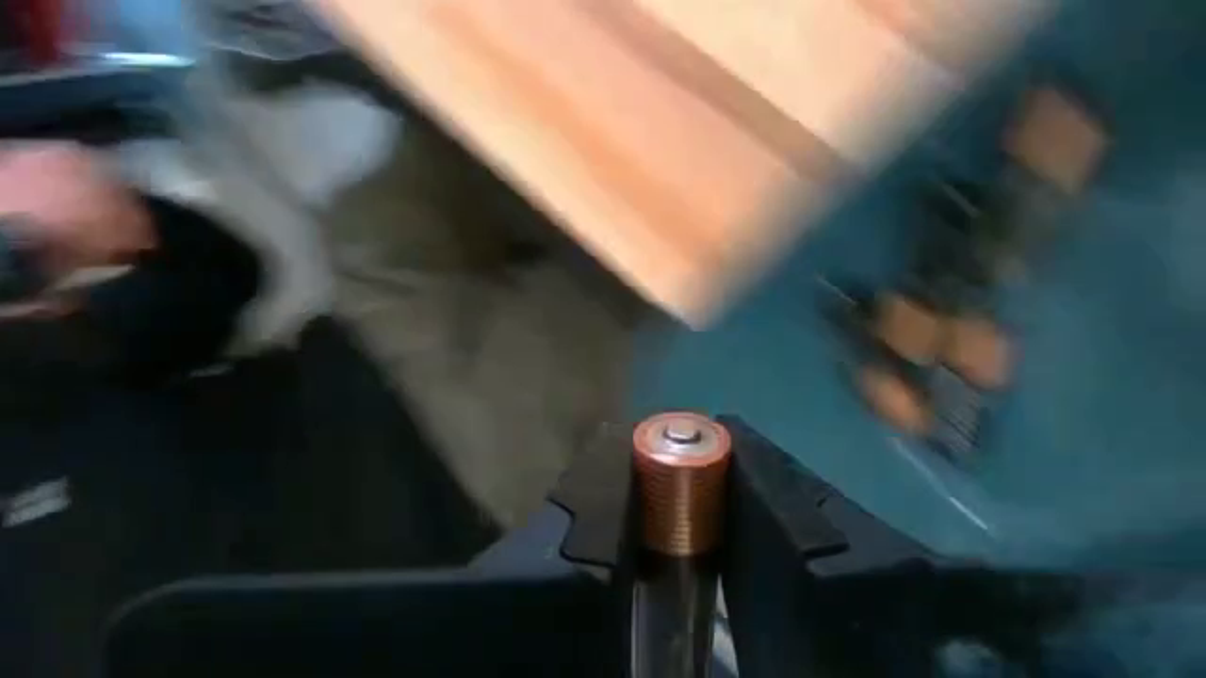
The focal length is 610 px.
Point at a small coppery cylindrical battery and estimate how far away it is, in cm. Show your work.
Pixel: (681, 441)
Opposite edges: (682, 413), (682, 554)
Span in the image = 554 - 413 = 141 px
Physical span ~ 2.1 cm
Depth = focal length * physical span / span in the image = 610 * 2.1 / 141 = 9.1 cm
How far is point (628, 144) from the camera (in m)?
0.23
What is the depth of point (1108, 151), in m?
0.15
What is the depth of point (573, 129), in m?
0.24
